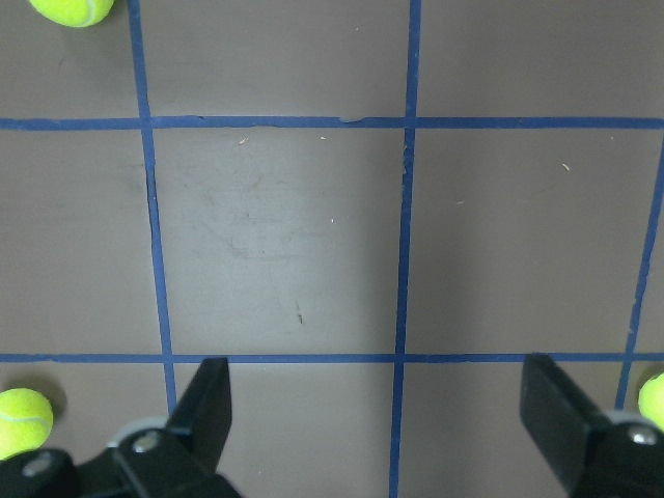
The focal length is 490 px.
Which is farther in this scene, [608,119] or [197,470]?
[608,119]

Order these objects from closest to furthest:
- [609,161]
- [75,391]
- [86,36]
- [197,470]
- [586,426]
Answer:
[197,470]
[586,426]
[86,36]
[609,161]
[75,391]

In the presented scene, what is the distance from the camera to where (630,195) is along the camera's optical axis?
46.2 cm

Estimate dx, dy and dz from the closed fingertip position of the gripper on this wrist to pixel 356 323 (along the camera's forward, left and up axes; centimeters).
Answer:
(33.4, -0.5, -3.8)

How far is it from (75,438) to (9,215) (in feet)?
0.82

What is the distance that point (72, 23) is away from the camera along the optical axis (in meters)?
0.38

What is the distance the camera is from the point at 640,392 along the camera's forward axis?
50.6cm

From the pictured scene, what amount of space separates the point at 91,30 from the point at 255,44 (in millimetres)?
141

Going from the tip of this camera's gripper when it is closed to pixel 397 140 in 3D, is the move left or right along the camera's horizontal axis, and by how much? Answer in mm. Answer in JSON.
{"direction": "right", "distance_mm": 41}

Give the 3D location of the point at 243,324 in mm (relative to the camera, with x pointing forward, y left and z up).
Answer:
(492, 98, -78)

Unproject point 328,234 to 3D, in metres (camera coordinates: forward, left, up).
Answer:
(0.468, 0.012, 0.012)

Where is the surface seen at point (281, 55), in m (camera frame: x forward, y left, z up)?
(0.424, 0.051, 0.168)

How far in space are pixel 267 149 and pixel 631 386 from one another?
45.3 cm

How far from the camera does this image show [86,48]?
0.42 m

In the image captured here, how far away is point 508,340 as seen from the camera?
50.1cm

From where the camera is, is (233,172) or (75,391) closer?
(233,172)

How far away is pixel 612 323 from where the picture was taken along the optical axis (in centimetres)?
49.8

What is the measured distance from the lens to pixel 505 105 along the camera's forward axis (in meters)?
0.44

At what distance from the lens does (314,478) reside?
54.4cm

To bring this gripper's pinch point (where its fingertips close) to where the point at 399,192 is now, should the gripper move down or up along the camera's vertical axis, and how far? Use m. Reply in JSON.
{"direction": "up", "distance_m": 0.090}

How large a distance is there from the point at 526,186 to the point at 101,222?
1.328 ft

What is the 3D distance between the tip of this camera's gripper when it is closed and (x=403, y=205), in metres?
0.32

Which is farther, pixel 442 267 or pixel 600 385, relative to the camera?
pixel 600 385

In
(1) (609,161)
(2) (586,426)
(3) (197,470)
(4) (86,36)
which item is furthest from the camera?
(1) (609,161)

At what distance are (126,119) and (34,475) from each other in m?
0.41

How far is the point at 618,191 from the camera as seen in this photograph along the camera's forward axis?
0.46 meters

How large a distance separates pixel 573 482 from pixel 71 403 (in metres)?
0.54
